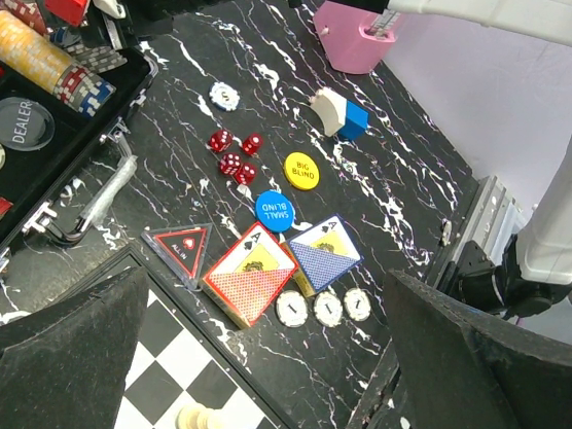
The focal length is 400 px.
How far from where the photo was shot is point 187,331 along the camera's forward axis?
341 mm

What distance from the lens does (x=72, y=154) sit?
0.33 metres

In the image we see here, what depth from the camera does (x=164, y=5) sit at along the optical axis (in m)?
0.29

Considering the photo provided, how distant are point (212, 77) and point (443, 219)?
0.41 metres

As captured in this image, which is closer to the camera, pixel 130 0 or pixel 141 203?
pixel 130 0

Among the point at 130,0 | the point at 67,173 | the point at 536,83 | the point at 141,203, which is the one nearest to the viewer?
the point at 130,0

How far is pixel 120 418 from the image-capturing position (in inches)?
11.35

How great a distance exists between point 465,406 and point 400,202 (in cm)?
53.6

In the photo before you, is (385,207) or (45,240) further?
(385,207)

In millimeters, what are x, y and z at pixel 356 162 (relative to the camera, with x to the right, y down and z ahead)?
(100, -74, 582)

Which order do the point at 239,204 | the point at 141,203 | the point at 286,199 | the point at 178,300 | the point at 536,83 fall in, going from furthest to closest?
the point at 536,83 > the point at 286,199 > the point at 239,204 > the point at 141,203 > the point at 178,300

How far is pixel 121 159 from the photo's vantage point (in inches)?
14.81

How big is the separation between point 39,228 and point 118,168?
97mm

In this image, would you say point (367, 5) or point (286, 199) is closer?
point (367, 5)

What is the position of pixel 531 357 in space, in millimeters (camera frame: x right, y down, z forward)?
(42, 25, 69)

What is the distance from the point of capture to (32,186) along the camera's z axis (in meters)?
0.30

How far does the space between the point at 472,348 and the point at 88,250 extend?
1.087 feet

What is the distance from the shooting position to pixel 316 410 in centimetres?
40.3

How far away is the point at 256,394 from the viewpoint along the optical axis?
35.6cm

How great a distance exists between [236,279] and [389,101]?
45.2 centimetres

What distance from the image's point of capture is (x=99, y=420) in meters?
0.10

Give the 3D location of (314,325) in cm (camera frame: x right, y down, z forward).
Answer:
(3.1, 12.2, 44.0)

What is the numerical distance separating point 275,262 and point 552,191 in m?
0.28
